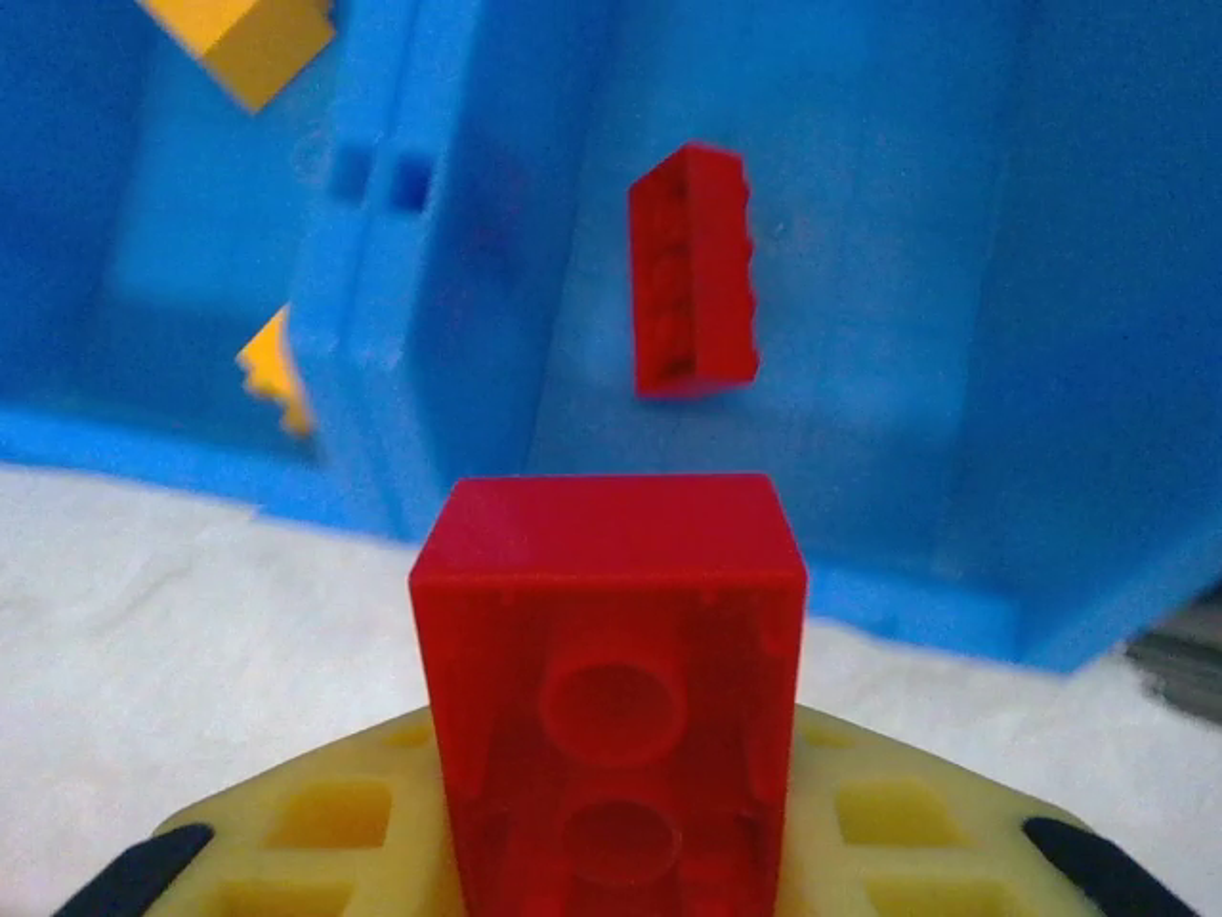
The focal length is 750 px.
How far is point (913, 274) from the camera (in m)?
0.225
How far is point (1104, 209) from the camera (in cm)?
16.7
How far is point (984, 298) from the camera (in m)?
0.220
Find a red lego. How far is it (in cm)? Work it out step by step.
Location: (608, 621)
Edges: (432, 696), (793, 696)
Apparent size = 793 - 432 = 361 px
Actual size: about 2.8 cm
Distance = focal length * actual size / apparent size = 750 * 2.8 / 361 = 5.8 cm
